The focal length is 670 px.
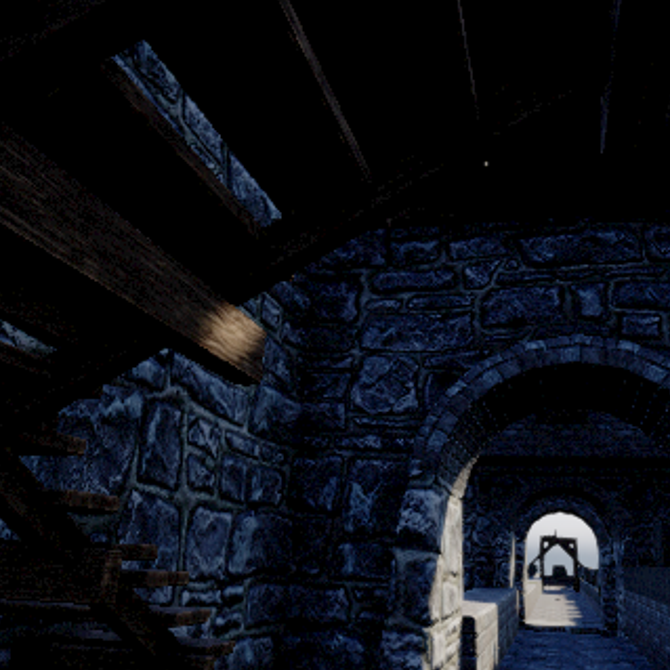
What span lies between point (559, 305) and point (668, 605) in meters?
5.82

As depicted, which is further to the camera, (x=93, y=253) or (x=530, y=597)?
(x=530, y=597)

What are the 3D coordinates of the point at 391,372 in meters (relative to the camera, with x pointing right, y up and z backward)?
(0.65, -0.42, -7.35)

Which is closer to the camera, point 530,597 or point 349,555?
point 349,555

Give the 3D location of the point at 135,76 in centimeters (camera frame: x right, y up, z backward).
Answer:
(-136, 180, -488)

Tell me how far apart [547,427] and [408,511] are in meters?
12.1

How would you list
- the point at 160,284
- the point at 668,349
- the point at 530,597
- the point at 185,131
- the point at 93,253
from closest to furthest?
the point at 93,253 < the point at 160,284 < the point at 185,131 < the point at 668,349 < the point at 530,597

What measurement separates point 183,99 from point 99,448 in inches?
111

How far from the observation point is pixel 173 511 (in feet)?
16.8

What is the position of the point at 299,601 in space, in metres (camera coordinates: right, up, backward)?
(-0.33, -2.69, -6.80)

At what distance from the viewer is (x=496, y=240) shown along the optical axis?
7456 mm

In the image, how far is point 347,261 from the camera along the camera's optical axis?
313 inches

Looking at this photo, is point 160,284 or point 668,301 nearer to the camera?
point 160,284

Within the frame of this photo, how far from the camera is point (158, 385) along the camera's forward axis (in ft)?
16.4

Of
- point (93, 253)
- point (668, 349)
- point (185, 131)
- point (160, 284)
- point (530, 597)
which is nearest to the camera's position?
point (93, 253)

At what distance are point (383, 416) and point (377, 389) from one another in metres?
0.32

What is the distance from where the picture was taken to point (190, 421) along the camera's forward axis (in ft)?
17.7

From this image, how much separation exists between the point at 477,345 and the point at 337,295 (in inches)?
69.4

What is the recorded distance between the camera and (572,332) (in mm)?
6853

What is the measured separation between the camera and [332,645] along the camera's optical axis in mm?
6632

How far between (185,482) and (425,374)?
2.94m

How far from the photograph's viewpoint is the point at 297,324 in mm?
7539

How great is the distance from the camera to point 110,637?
12.4 feet
